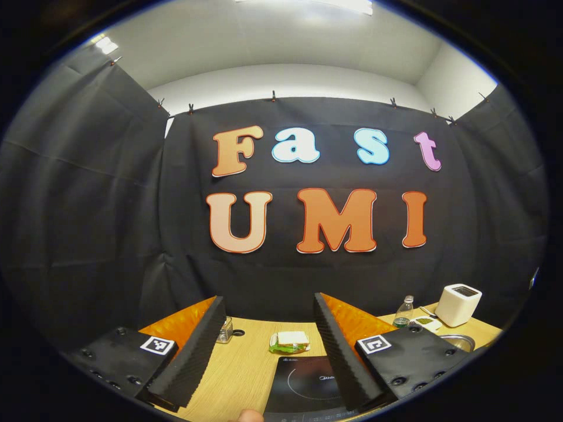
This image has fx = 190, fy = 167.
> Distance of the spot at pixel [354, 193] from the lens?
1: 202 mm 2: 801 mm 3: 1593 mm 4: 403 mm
2
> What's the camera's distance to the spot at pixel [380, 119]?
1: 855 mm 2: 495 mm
1
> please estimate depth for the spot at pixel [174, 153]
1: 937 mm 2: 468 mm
1
